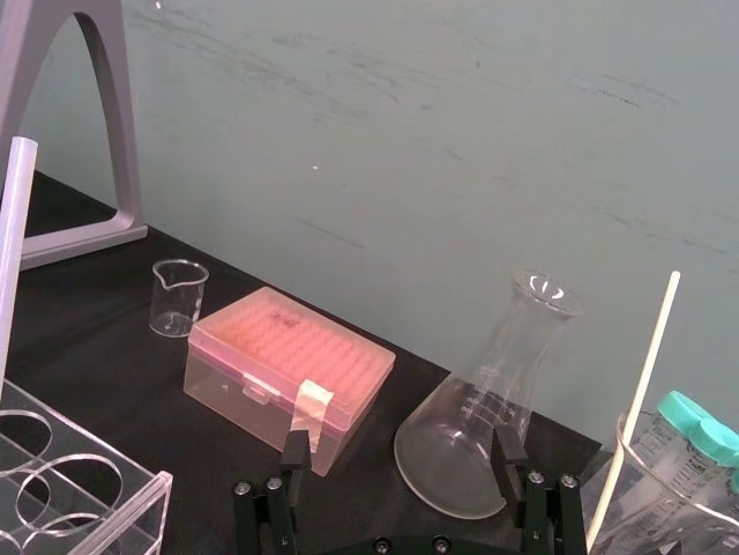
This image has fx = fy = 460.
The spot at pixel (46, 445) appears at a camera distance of 23.7 centimeters.
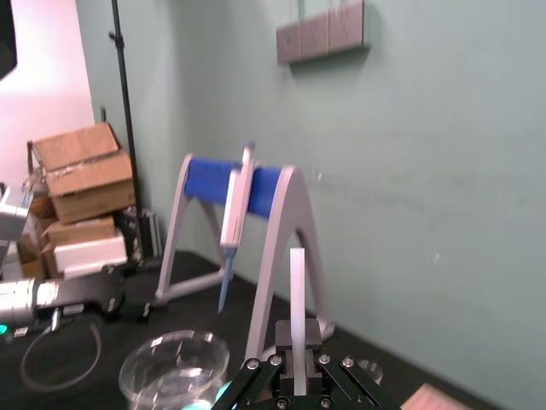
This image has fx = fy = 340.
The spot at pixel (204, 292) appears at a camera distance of 68.0 centimeters.
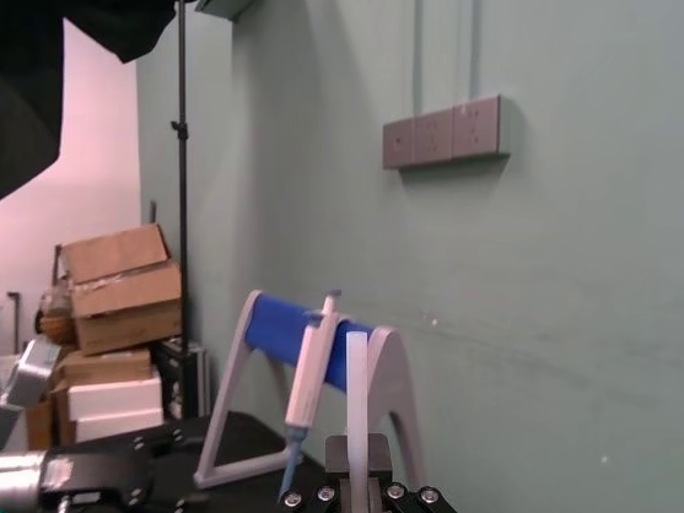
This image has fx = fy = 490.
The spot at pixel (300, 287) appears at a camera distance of 126.8 centimeters.
